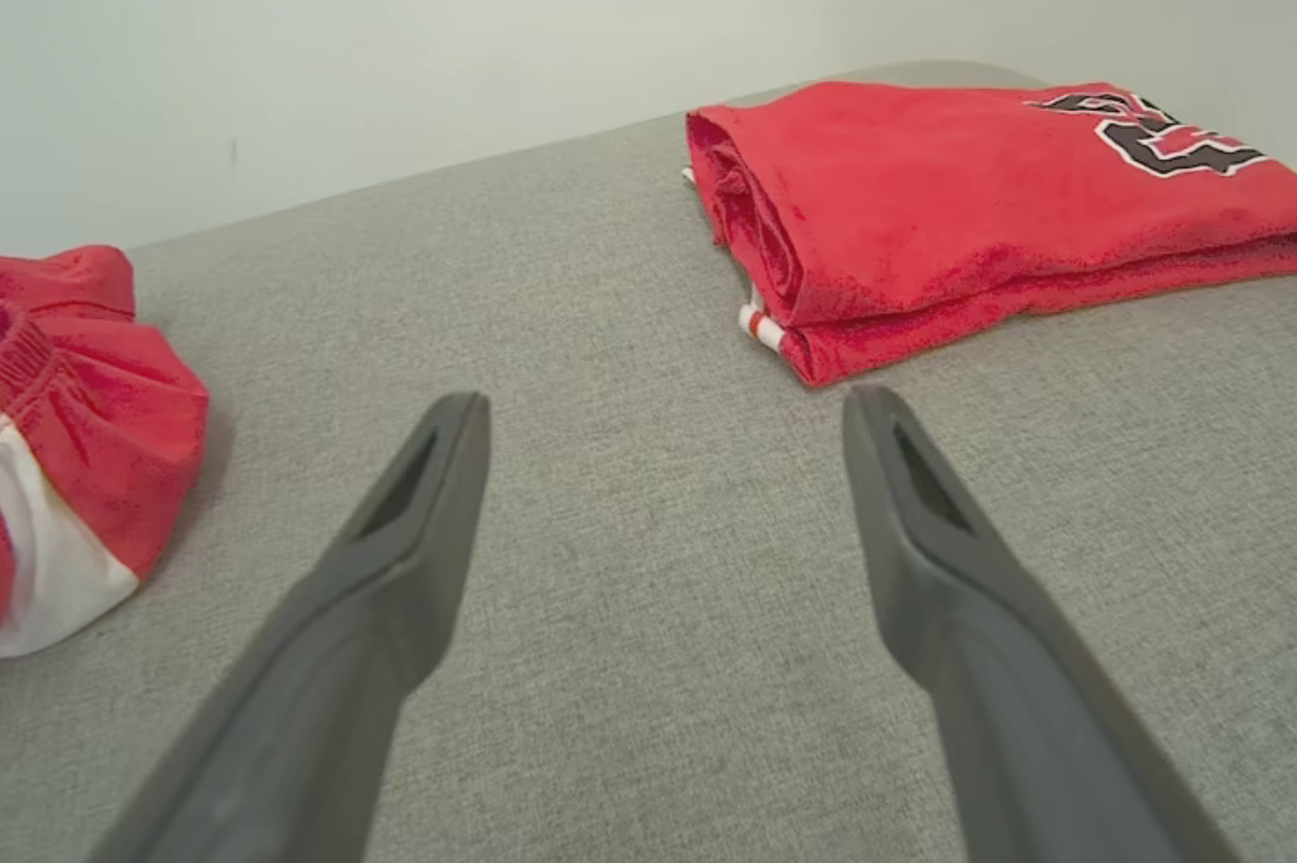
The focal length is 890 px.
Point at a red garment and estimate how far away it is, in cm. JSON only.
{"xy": [926, 213], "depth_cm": 29.1}
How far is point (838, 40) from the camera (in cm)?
69.5
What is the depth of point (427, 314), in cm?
33.7
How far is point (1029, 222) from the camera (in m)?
0.285
